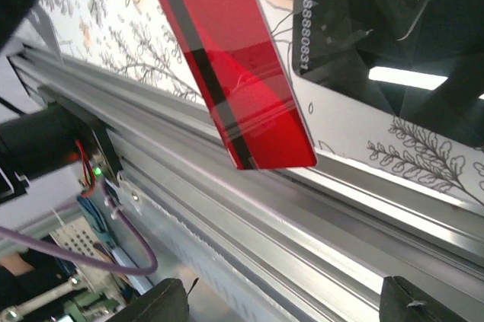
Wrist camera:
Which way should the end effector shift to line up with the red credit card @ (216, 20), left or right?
Left

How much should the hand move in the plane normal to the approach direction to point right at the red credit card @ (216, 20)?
2.5 cm to the left, 7.3 cm up

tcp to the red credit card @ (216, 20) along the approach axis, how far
About 4.8 cm

